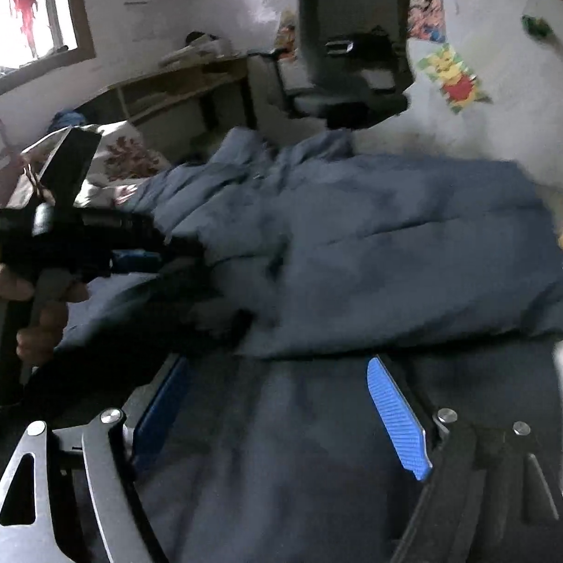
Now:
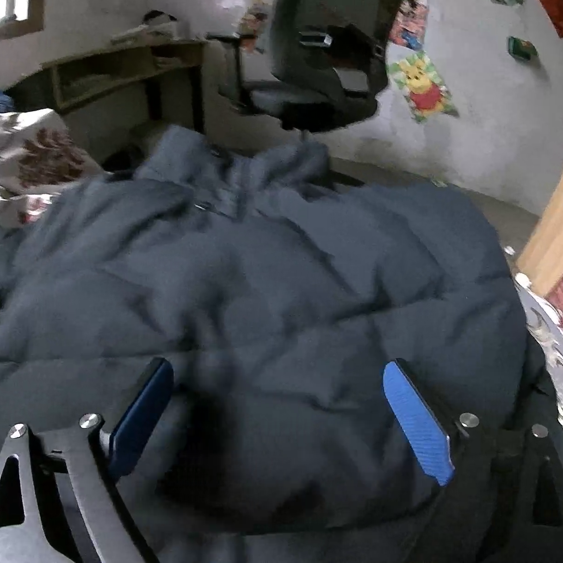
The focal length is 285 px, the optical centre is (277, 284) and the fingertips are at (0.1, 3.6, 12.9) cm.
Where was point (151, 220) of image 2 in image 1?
[221, 186]
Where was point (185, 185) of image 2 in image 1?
[244, 165]
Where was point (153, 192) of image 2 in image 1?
[221, 169]
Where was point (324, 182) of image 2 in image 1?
[349, 159]
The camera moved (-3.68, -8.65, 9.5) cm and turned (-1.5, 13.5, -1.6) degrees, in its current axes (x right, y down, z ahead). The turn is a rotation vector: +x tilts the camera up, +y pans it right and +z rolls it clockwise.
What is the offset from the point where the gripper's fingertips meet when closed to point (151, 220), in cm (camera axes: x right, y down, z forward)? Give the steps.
Match in image 1: (221, 186)
Lens distortion: too large to triangulate
Depth ~ 23.6 cm
Right of the camera ~ -11.5 cm
Down from the camera ~ -5.7 cm
From the fingertips = (right, down, depth) - fingertips = (-11.5, -5.7, 23.6) - (0.1, 3.6, 12.9) = (-11.6, -9.3, 10.7) cm
Would closing now pinch that exact spot? no
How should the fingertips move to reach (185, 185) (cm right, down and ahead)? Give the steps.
Match in image 1: (244, 165)
Lens distortion: too large to triangulate
Depth ~ 28.1 cm
Right of the camera ~ -9.9 cm
Down from the camera ~ -10.6 cm
From the fingertips = (right, down, depth) - fingertips = (-9.9, -10.6, 28.1) - (0.1, 3.6, 12.9) = (-10.0, -14.2, 15.2) cm
Would closing now pinch that exact spot? no
